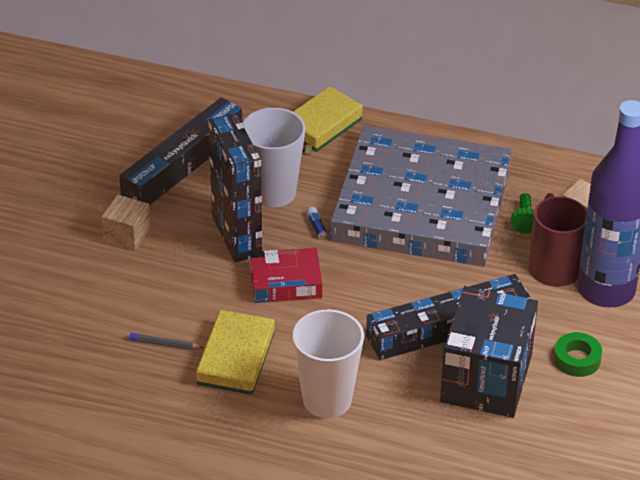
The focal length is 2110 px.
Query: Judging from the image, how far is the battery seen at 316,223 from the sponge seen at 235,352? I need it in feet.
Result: roughly 1 foot
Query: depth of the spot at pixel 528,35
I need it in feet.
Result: That's 15 feet.
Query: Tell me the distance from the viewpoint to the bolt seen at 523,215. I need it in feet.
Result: It's 9 feet away.
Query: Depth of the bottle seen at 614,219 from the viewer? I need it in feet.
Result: The bottle seen at 614,219 sits about 9 feet away.
